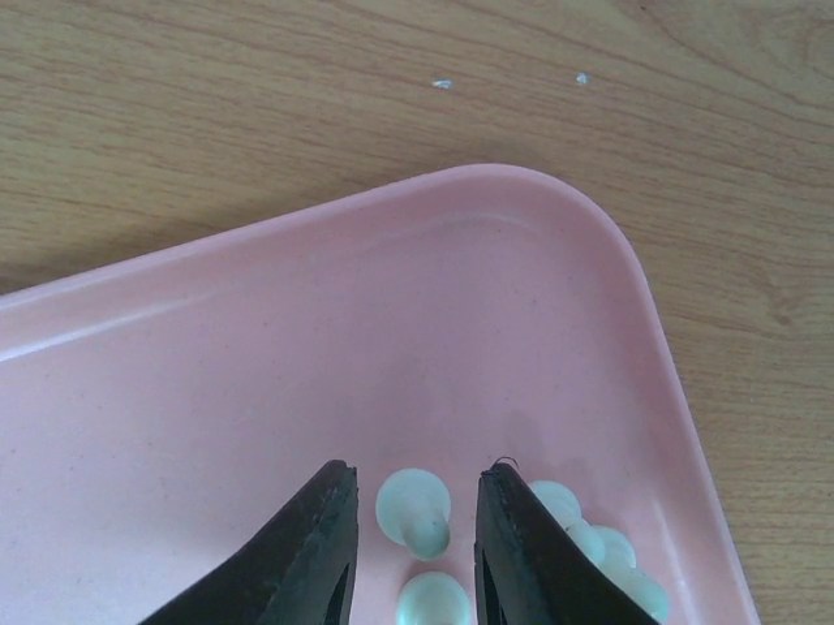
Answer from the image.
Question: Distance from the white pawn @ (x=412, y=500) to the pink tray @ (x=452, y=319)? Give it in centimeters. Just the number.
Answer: 3.9

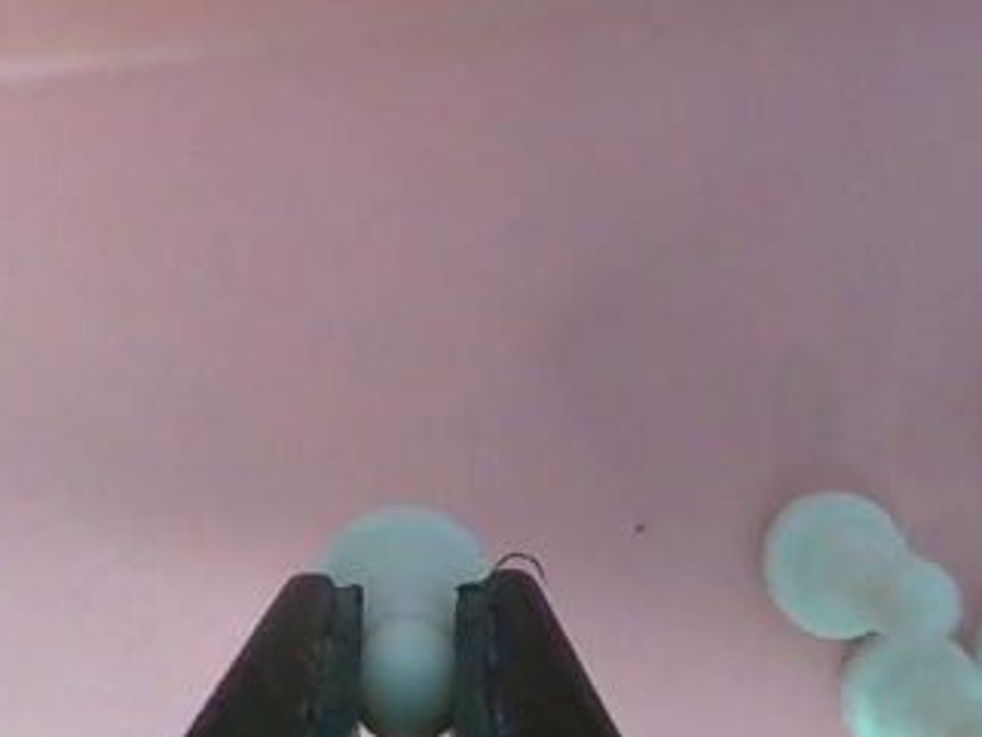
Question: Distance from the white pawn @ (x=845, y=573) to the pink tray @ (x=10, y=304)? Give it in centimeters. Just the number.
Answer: 9.6

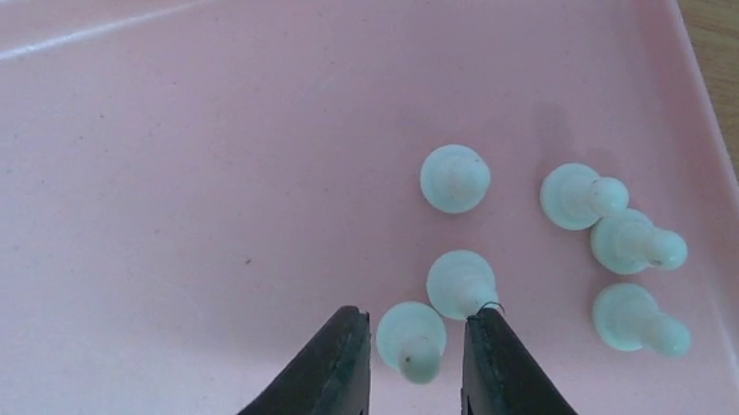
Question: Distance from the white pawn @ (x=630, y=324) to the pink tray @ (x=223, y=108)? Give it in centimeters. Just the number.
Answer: 10.6

